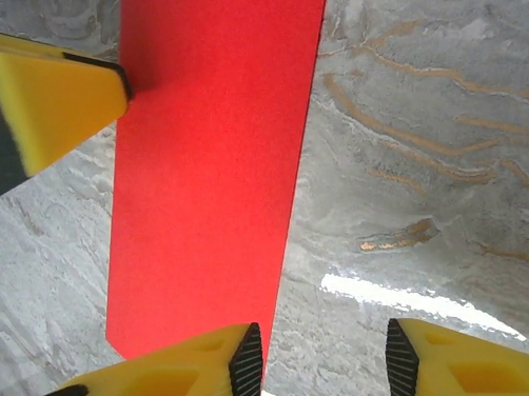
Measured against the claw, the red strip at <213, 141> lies left.
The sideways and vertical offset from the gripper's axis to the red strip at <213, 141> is 3.8cm to the left and 2.4cm up.
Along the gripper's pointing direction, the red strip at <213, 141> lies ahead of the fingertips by 6.8cm.
